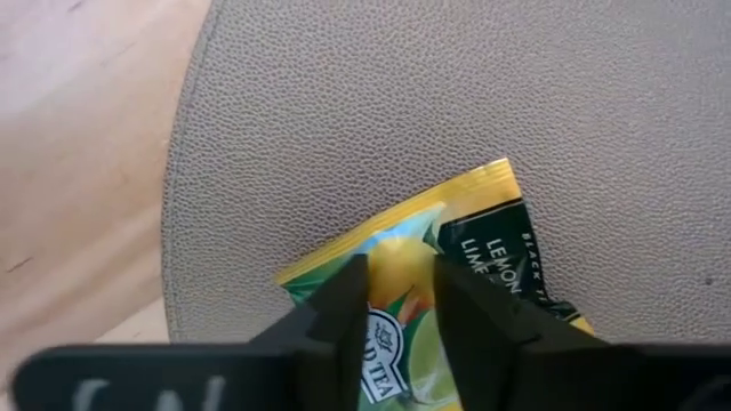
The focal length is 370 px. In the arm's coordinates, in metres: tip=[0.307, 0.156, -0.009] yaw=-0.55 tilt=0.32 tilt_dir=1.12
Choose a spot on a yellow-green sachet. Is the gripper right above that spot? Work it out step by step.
Yellow-green sachet: pixel (489, 238)
Spot straight below the gripper: (402, 273)
Offset right in the picture ~ 0.024 m
Offset up in the picture ~ 0.011 m
Picture right, in the arm's axes = (cos(yaw), sin(yaw)) = (cos(-0.55), sin(-0.55)) = (0.853, -0.523)
Picture up, in the arm's axes = (-sin(yaw), cos(yaw)) = (0.523, 0.853)
Move = offset right * picture right + offset up * picture up = 0.024 * (0.853, -0.523) + 0.011 * (0.523, 0.853) = (0.026, -0.003) m
New position = tip + move = (0.307, 0.156) + (0.026, -0.003) = (0.333, 0.153) m
Distance to move = sqrt(0.026**2 + (-0.003)**2) = 0.026 m
Lined up (within 0.02 m)? 0.026 >= 0.02, so no
